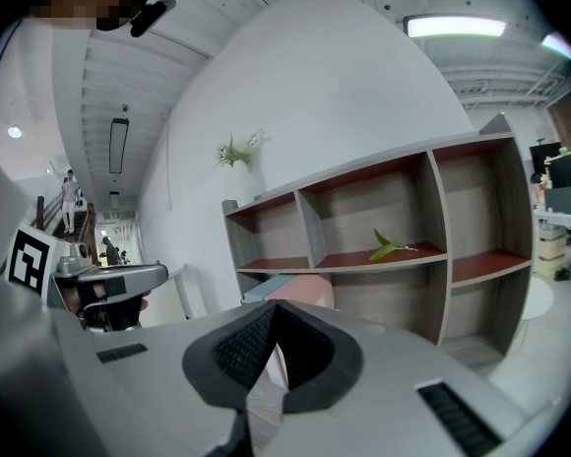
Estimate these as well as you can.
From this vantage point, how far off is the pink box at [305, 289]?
The pink box at [305, 289] lies at roughly 14.2 inches from the camera.
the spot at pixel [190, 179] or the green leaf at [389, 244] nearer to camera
Of the two, the spot at pixel [190, 179] and the green leaf at [389, 244], the one nearest the camera is the green leaf at [389, 244].
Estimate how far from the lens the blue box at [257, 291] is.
The range from the camera to the blue box at [257, 291] is 13.3 inches.
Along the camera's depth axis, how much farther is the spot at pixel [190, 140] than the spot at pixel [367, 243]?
The distance from the camera to the spot at pixel [190, 140] minus the distance to the spot at pixel [367, 243] comes out to 21.2 inches.
